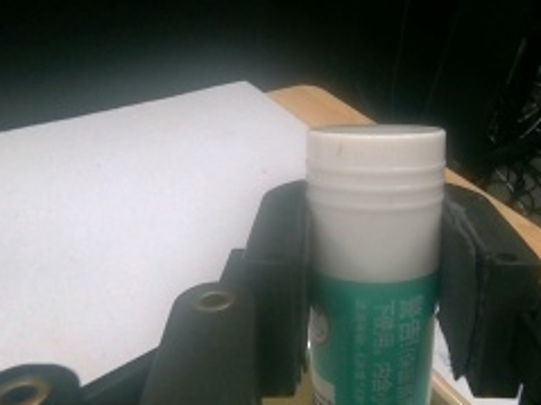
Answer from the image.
Question: How far is the spot at (306, 213) away from the green-and-white cylindrical glue stick at pixel (374, 313), in cm?
Answer: Roughly 2.3 centimeters.

Question: Give me the direct distance from the spot at (415, 150) to the spot at (390, 345). [cm]
Answer: It's about 3.7 centimeters.

Question: Does the green-and-white cylindrical glue stick at pixel (374, 313) sit beyond the 4 centimeters mark from the camera? (yes/no)
Answer: Yes

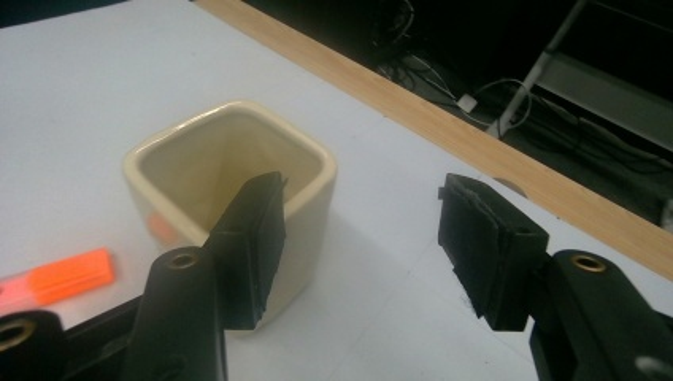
Question: How far is the spot at (273, 121) away from the cup at pixel (215, 170), in cm?
Answer: Roughly 5.3 centimeters.

Question: Give me the direct distance from the spot at (613, 226) to the spot at (213, 61). [cm]
Answer: It's about 47.3 centimeters.

Question: Does the spot at (453, 302) sit beyond the 45 centimeters mark from the camera? (yes/no)
Answer: No

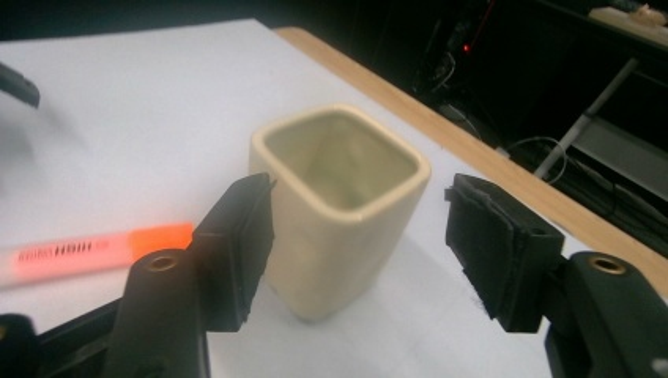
Question: How far is the spot at (432, 122) away from the cup at pixel (339, 213), in cm?
Answer: Roughly 37.4 centimeters.

Question: Give me the direct distance from the spot at (128, 226) to the spot at (65, 87). [cm]
Answer: It's about 20.6 centimeters.

Question: Does the cup at pixel (339, 213) sit beyond the 10 centimeters mark from the camera? (yes/no)
Answer: Yes

